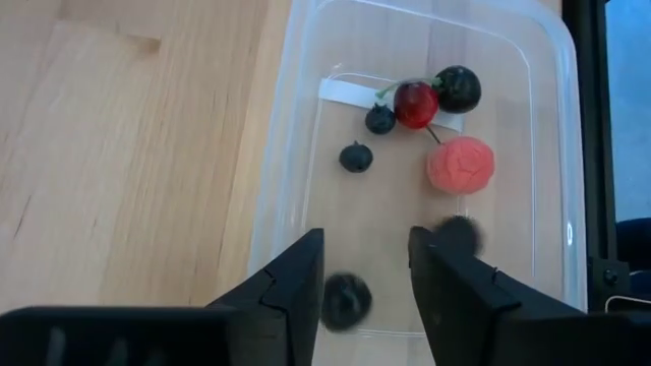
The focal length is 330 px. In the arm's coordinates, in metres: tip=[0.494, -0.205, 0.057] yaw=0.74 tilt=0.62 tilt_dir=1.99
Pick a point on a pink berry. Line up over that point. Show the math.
Pink berry: at (460, 166)
Spot straight below the gripper: (326, 250)
Gap right in the picture ≈ 0.060 m
Gap up in the picture ≈ 0.040 m
Picture right, in the arm's axes = (cos(yaw), sin(yaw)) = (cos(0.74), sin(0.74)) = (0.738, 0.674)
Picture up, in the arm's axes = (-sin(yaw), cos(yaw)) = (-0.674, 0.738)
Move = gap right × picture right + gap up × picture up = 0.060 × (0.738, 0.674) + 0.040 × (-0.674, 0.738) = (0.017, 0.070) m
Goal = tip + move = (0.494, -0.205) + (0.017, 0.070) = (0.511, -0.135) m
Length of the move = √(0.017² + 0.070²) = 0.072 m
Lined up to begin with (within 0.02 m)? 0.072 ≥ 0.02, so no
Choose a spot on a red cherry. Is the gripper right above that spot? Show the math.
Red cherry: at (416, 104)
Spot straight below the gripper: (326, 250)
Gap right in the picture ≈ 0.040 m
Gap up in the picture ≈ 0.069 m
Picture right, in the arm's axes = (cos(yaw), sin(yaw)) = (cos(0.74), sin(0.74)) = (0.738, 0.674)
Picture up, in the arm's axes = (-sin(yaw), cos(yaw)) = (-0.674, 0.738)
Move = gap right × picture right + gap up × picture up = 0.040 × (0.738, 0.674) + 0.069 × (-0.674, 0.738) = (-0.017, 0.078) m
Goal = tip + move = (0.494, -0.205) + (-0.017, 0.078) = (0.477, -0.127) m
Length of the move = √((-0.017)² + 0.078²) = 0.080 m
Lined up (within 0.02 m)? 0.080 ≥ 0.02, so no
